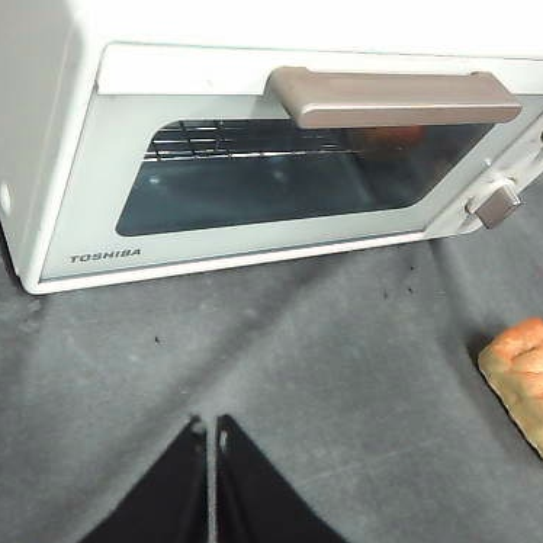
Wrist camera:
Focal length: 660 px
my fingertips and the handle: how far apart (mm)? 211 mm away.
